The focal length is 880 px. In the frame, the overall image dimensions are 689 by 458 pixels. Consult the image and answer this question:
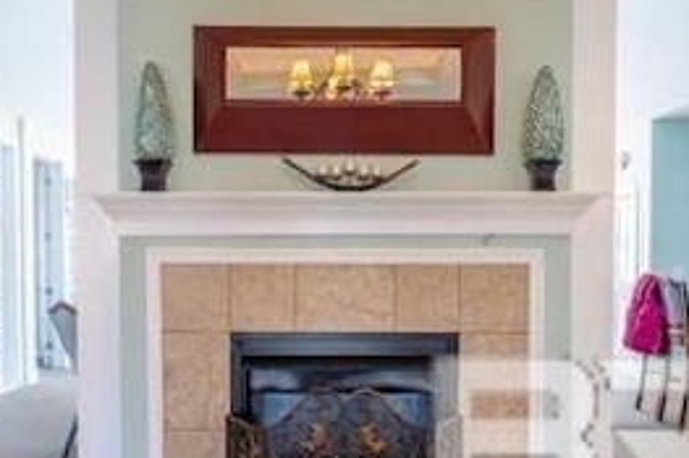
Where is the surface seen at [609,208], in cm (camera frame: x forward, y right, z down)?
(366, 109, -8)

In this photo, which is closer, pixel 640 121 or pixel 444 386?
pixel 444 386

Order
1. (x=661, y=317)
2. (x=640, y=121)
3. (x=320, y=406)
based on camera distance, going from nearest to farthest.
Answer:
(x=320, y=406)
(x=661, y=317)
(x=640, y=121)

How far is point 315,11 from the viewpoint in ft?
11.8

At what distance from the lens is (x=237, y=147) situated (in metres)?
3.59

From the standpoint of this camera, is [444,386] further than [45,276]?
No

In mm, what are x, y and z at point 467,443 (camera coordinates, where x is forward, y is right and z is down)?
(3484, 492, 862)

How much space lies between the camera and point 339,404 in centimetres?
326

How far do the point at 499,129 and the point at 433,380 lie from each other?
1049 millimetres

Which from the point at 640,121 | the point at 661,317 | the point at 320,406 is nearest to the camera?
the point at 320,406

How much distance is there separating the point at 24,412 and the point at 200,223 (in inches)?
150

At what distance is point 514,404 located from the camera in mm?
3526

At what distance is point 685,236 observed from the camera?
8.37m

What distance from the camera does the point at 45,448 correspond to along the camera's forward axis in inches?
207

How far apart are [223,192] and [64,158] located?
6.59m

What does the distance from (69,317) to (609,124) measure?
2764 millimetres

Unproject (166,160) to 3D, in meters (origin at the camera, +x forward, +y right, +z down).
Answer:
(3.49, -0.70, -0.26)

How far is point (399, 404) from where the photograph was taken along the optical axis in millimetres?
3454

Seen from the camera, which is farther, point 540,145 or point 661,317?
point 661,317

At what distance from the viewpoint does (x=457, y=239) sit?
3542 mm

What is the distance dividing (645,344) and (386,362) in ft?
12.2

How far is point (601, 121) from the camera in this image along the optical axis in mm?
3689

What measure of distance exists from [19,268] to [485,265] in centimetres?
575
